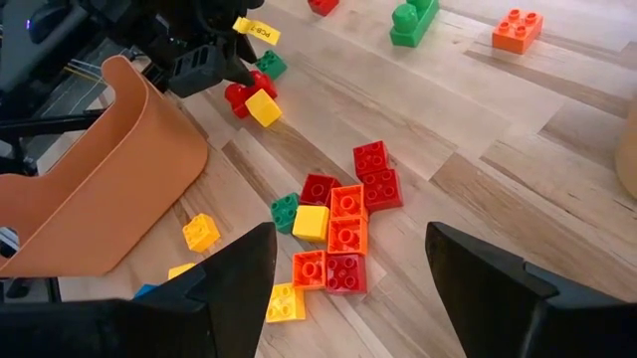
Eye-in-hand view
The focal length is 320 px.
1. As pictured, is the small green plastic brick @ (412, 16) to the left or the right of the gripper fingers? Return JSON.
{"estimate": "right"}
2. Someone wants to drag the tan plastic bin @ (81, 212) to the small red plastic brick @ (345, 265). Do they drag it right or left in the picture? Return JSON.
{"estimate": "right"}
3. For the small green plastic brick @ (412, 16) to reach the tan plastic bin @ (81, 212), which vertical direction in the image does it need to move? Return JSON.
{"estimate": "down"}
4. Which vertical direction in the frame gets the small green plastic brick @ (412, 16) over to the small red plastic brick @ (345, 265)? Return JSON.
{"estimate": "down"}
